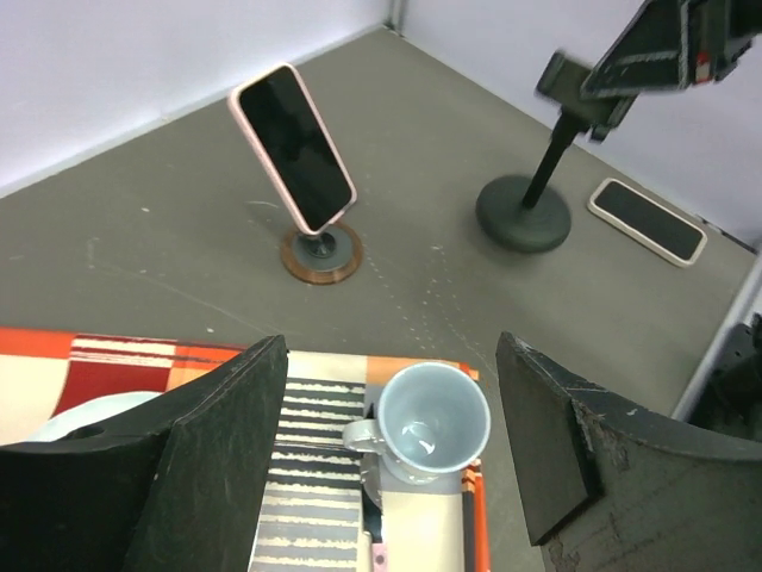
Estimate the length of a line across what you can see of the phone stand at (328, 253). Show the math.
Actual size ≈ 9.1 cm
Edges: (283, 260), (362, 249)
Size in pixels = √((362 − 283)² + (260 − 249)²) = 80 px
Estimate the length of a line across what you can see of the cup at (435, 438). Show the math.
Actual size ≈ 8.1 cm
Edges: (384, 388), (464, 466)
Size in pixels = √((464 − 384)² + (466 − 388)²) = 112 px
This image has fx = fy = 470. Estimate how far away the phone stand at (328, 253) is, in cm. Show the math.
Depth = focal length × actual size / size in pixels = 470 × 9.1 / 80 = 53.5 cm
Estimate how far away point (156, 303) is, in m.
0.481
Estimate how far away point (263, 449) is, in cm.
12.4
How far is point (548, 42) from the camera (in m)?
0.726
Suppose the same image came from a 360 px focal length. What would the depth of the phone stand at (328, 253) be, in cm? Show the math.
Depth = focal length × actual size / size in pixels = 360 × 9.1 / 80 = 41.0 cm
